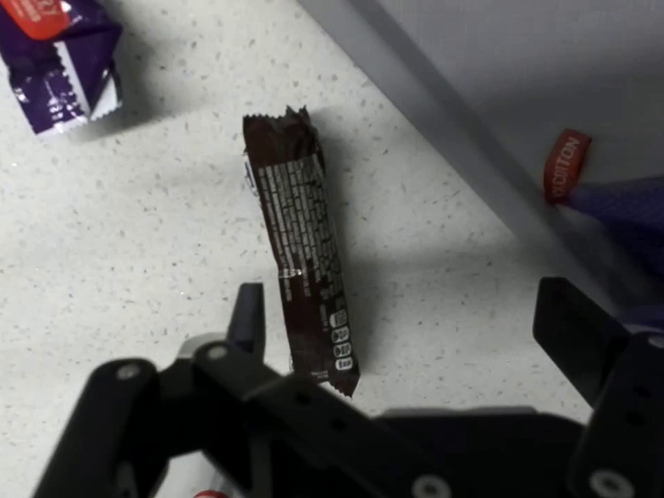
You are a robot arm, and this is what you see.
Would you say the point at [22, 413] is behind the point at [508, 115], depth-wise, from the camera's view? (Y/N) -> Y
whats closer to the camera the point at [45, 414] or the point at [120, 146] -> The point at [120, 146]
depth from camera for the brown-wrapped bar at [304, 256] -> Approximately 20.1 centimetres
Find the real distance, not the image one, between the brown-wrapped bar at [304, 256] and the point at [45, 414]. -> Approximately 18.7 centimetres
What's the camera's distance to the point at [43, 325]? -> Approximately 24.6 centimetres
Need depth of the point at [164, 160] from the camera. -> Approximately 21.1 centimetres
